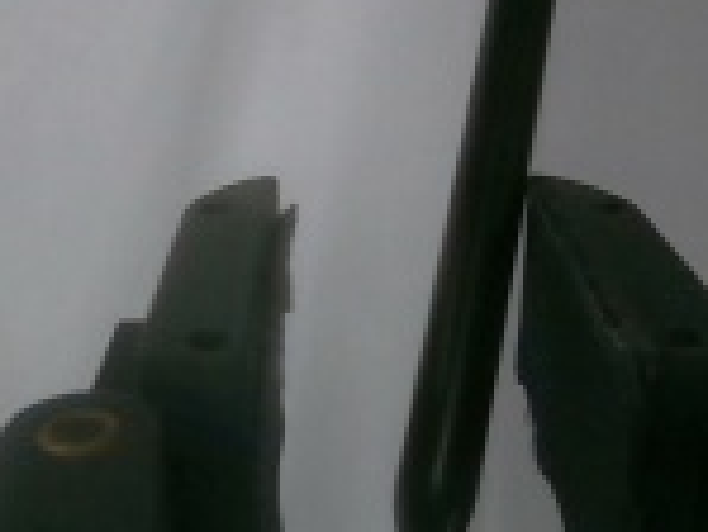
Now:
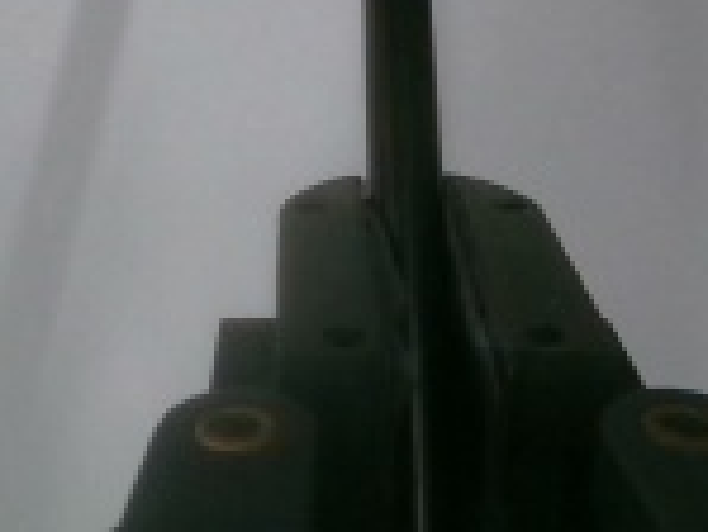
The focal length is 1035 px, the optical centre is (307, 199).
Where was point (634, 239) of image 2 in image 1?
hidden
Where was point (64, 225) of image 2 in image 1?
[46, 359]
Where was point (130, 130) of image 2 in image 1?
[111, 252]
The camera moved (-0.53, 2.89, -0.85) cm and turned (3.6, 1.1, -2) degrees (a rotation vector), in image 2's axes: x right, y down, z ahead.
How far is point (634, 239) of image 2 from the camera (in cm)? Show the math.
Same point in image 1: hidden, so can't triangulate
Depth: about 17.6 cm
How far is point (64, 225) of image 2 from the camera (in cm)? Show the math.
Same point in image 1: (46, 359)
Lens distortion: small
With the camera's turn undone = (46, 359) rotated by (-3.6, -1.1, 2) degrees = (15, 418)
Disparity in y = 418 - 225 = 193 px
Pixels from centre = 418 - 199 = 219 px
Depth = (focal length * move down - pixels from centre * move ahead) / disparity = (1035 * 2.89 - 219 * (-0.85)) / 193 = (2991.15 - (-186.15)) / 193 = 3177.3 / 193 = 16.5 cm
